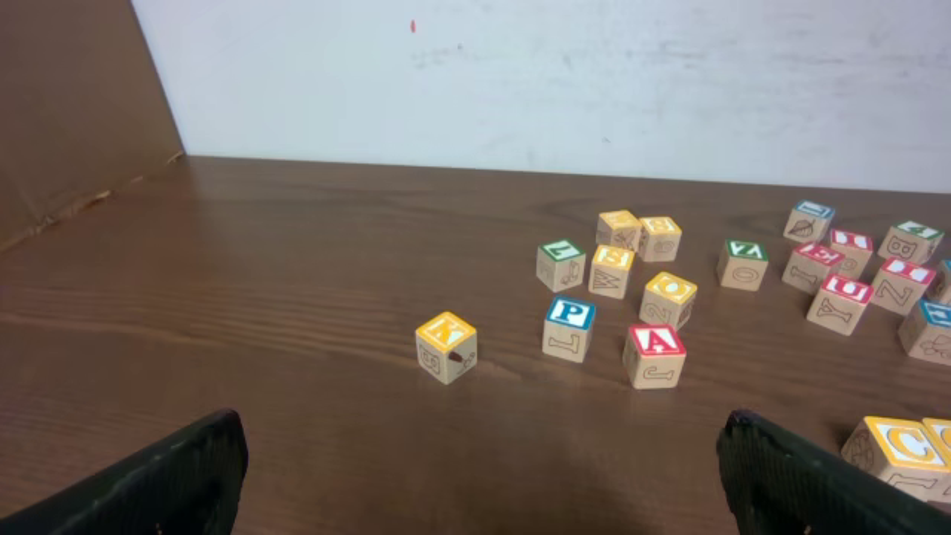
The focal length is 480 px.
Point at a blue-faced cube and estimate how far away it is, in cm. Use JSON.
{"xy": [569, 320], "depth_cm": 32.6}
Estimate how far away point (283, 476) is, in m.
0.27
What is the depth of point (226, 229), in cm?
50.0
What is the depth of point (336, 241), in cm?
47.7
